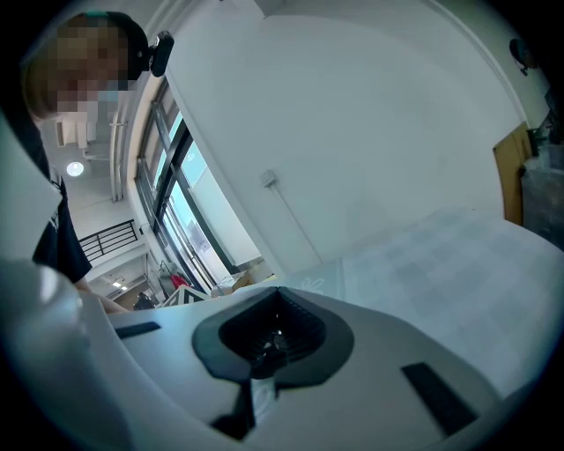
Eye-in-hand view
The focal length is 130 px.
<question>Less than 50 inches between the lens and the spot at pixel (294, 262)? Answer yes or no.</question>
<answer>yes</answer>
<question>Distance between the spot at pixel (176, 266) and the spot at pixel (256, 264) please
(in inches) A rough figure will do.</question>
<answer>82</answer>
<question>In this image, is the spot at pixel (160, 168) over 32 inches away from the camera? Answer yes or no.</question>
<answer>yes</answer>
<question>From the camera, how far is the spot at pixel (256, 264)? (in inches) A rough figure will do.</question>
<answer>63</answer>
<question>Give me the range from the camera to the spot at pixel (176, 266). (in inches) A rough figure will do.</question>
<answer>91</answer>
